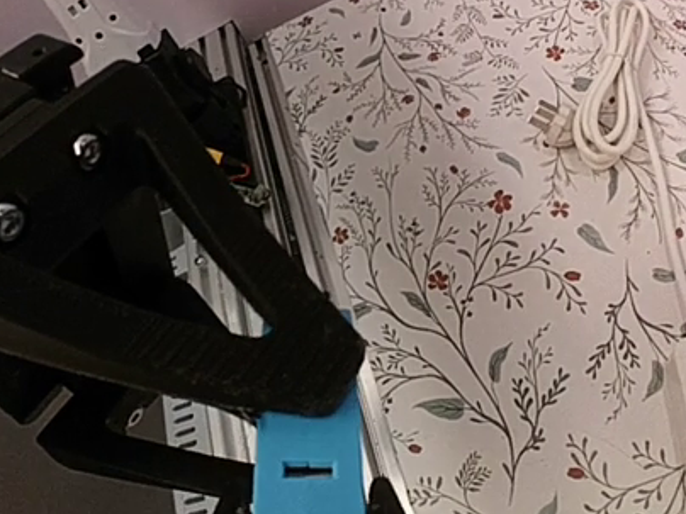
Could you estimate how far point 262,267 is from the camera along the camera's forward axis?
3.79 inches

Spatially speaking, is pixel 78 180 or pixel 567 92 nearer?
pixel 78 180

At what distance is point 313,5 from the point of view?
69.2cm

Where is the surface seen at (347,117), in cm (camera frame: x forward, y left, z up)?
(52.4, -0.4, 12.8)

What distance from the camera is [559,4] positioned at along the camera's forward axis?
1.638 ft

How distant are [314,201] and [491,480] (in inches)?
10.60

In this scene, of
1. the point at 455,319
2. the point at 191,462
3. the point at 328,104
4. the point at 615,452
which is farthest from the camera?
the point at 328,104

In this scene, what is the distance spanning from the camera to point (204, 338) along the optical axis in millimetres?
87

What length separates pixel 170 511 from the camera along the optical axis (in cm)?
39.5

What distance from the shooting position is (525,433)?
1.119 feet

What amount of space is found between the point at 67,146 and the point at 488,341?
0.329 metres

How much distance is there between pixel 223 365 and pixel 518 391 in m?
0.308

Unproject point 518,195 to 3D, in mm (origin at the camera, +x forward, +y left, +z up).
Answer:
(423, -133, 44)

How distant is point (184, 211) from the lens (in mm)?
104

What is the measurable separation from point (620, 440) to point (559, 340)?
78 mm

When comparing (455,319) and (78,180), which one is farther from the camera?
(455,319)

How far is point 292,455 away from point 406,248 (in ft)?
1.176

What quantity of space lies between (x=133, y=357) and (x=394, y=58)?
511mm

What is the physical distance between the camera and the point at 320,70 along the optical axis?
57.1 centimetres

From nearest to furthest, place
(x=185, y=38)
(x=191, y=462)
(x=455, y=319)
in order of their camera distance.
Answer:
(x=191, y=462)
(x=455, y=319)
(x=185, y=38)

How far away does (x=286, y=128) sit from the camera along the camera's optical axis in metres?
0.547

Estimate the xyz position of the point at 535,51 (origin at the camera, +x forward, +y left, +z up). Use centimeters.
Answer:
(48.1, -17.7, 18.1)
